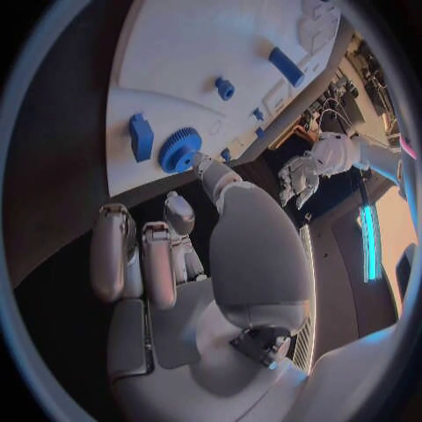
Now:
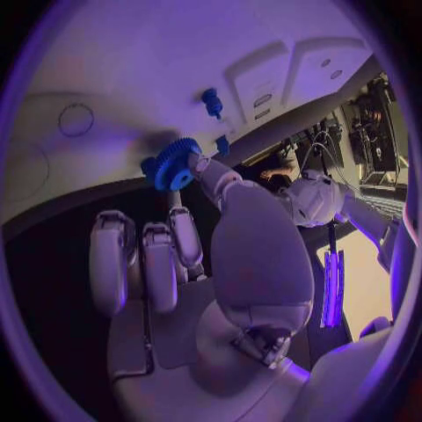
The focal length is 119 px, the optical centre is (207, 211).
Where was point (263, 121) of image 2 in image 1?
[281, 111]
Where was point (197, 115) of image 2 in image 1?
[249, 120]
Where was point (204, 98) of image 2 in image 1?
[254, 112]
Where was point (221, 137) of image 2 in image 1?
[259, 129]
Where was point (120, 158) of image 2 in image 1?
[216, 148]
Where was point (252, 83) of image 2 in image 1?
[273, 99]
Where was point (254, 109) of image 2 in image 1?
[275, 108]
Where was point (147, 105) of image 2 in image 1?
[235, 120]
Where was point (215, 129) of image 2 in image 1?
[256, 125]
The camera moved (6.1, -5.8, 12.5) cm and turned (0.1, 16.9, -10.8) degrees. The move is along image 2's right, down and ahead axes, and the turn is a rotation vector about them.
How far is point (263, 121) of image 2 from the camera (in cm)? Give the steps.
Same point in image 1: (281, 111)
Lens distortion: too large to triangulate
Depth by eye ≈ 18.0 cm
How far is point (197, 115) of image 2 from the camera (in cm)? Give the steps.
Same point in image 1: (249, 120)
Lens distortion: too large to triangulate
Depth by eye ≈ 11.1 cm
